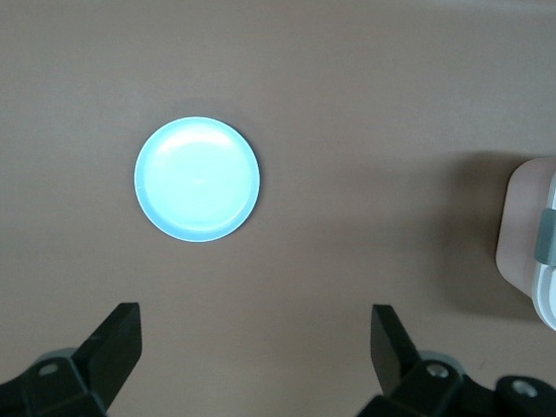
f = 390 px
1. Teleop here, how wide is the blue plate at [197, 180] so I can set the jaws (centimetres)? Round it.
19cm
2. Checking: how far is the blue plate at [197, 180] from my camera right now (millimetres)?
593mm
